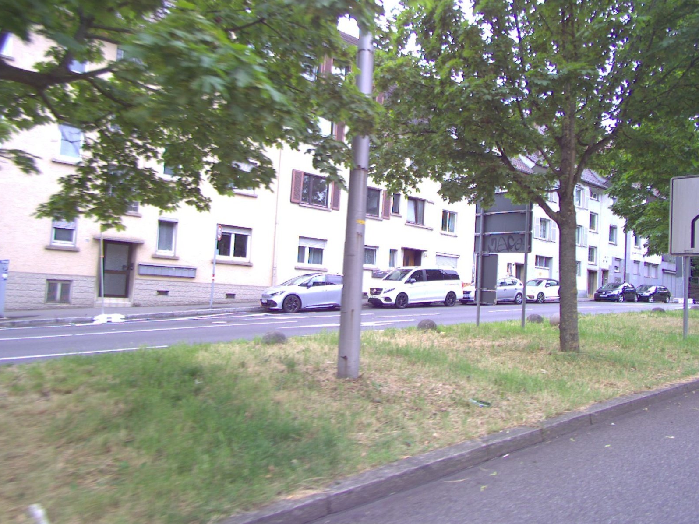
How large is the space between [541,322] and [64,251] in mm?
16016

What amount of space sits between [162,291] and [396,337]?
1253 cm

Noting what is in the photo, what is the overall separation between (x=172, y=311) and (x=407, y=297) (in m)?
9.98

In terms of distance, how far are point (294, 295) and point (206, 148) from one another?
12884 millimetres

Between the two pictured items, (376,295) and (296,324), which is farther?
(376,295)

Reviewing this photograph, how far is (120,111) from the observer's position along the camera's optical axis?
2465mm

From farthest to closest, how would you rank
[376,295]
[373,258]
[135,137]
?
[373,258], [376,295], [135,137]

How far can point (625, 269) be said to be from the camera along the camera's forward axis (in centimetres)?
3963

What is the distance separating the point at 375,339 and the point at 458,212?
21.5m

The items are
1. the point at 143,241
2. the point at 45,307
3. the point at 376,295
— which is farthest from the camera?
the point at 376,295

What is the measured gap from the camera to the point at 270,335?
7.81 metres

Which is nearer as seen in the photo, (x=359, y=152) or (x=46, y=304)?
(x=359, y=152)

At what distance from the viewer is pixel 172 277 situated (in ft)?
57.5

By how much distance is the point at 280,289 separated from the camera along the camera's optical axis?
645 inches

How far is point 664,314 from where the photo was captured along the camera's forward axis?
1395 centimetres

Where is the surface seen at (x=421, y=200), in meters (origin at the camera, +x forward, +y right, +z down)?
(25.16, 4.25, -3.46)

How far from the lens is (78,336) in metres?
9.28

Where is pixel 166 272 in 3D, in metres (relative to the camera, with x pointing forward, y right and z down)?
(17.44, -7.37, 0.43)

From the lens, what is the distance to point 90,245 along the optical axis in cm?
1607

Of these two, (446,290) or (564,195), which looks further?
(446,290)

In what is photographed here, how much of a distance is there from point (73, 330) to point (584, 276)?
3741cm

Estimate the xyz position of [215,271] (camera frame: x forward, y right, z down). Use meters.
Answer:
(18.54, -5.72, 0.39)

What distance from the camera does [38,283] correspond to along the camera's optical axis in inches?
598
